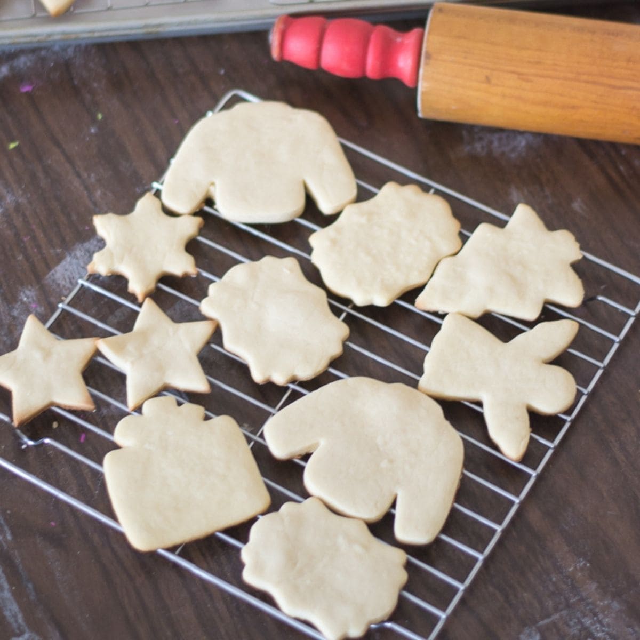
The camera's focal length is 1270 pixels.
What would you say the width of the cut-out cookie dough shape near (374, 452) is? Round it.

Approximately 0.10 m.

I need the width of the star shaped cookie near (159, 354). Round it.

Approximately 0.06 m.

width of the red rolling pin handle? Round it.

Approximately 0.04 m.

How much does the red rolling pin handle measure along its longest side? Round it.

Approximately 0.09 m.

